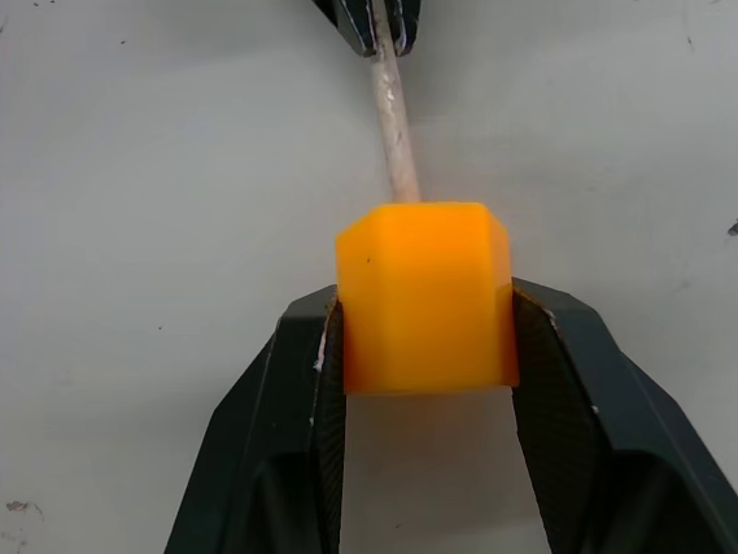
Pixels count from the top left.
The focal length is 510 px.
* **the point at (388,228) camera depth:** 8.0 centimeters
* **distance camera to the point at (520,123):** 11.0 centimeters
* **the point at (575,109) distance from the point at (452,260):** 5.7 centimeters
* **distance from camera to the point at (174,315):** 10.6 centimeters
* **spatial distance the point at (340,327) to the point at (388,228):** 1.8 centimeters
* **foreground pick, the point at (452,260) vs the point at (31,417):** the point at (452,260)
